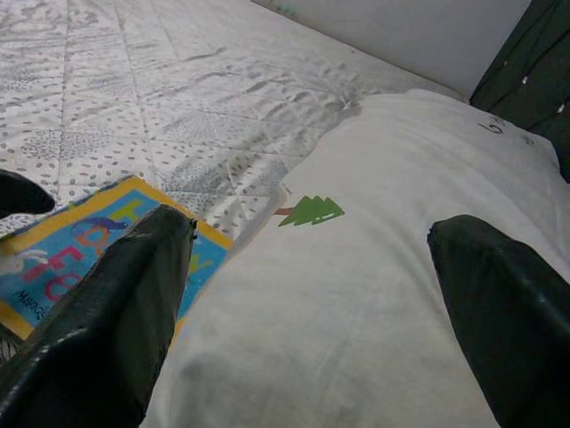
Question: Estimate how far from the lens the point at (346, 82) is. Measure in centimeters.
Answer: Approximately 97.2 centimeters.

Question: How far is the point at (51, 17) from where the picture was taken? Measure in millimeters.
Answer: Estimated at 696 millimeters.

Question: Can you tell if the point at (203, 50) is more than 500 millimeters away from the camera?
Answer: yep

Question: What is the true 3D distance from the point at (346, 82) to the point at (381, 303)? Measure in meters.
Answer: Roughly 0.884 meters.

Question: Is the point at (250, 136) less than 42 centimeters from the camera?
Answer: nope

